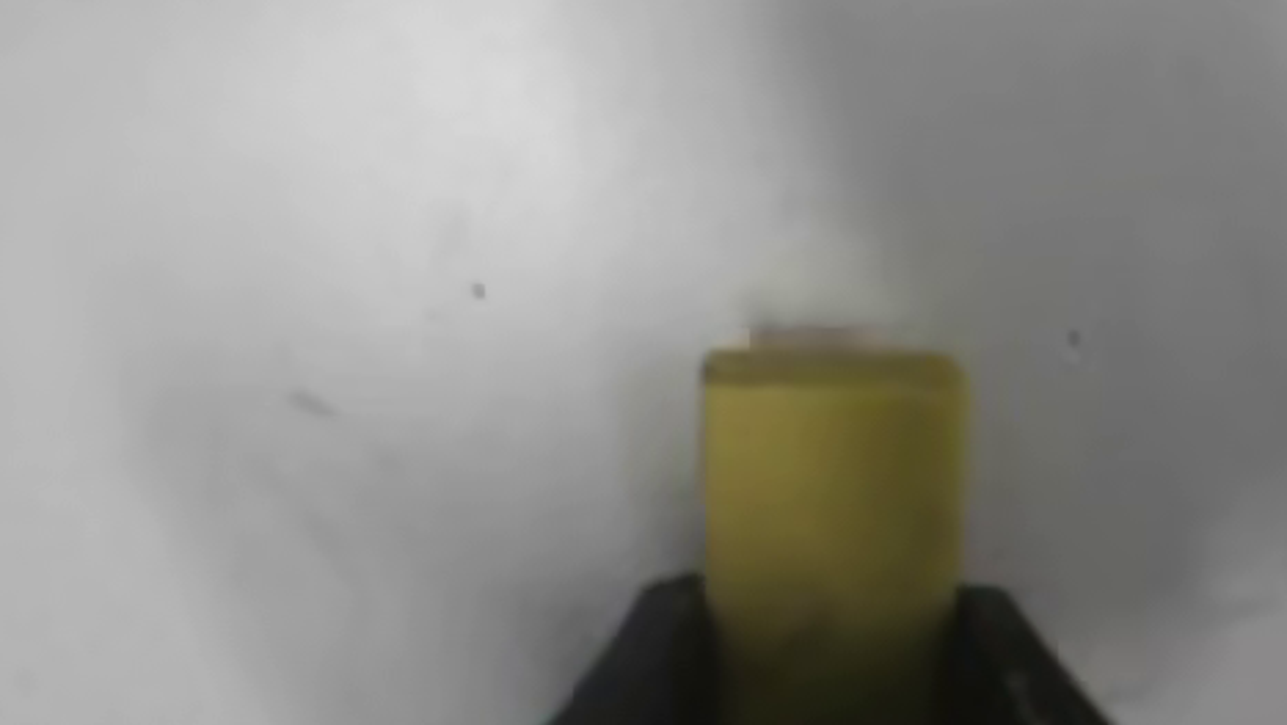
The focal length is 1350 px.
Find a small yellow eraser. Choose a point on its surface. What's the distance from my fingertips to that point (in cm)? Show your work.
Where the fingertips would meet: at (819, 676), depth ~ 12.0 cm
Small yellow eraser: at (836, 511), depth ~ 11.7 cm
Ahead = object depth - fingertip depth = 11.7 - 12.0 = -0.3 cm
Right of the fingertips ~ 0.1 cm
Down from the fingertips ~ -1.5 cm
Distance = sqrt(ahead**2 + right**2 + down**2) = sqrt((-0.3)**2 + 0.1**2 + (-1.5)**2) = 1.5 cm
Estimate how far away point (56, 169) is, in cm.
12.5
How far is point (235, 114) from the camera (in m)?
0.124
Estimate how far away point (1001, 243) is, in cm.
13.0
